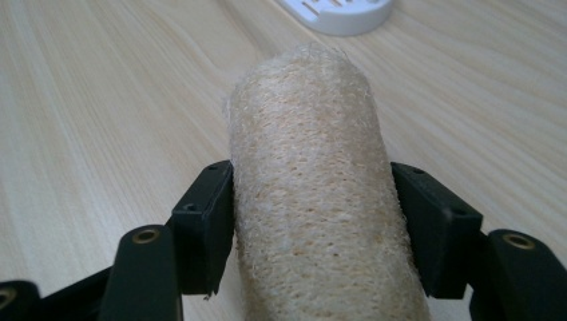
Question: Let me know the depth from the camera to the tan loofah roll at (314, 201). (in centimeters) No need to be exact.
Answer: Approximately 6 centimeters

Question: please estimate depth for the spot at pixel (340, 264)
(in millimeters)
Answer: Approximately 54 millimeters

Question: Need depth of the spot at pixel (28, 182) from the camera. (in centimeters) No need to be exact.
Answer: Approximately 14 centimeters

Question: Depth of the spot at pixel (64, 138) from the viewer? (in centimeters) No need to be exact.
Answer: Approximately 15 centimeters

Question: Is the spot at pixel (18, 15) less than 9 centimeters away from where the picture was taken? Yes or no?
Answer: No

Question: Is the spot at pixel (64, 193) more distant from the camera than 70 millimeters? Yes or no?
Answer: Yes

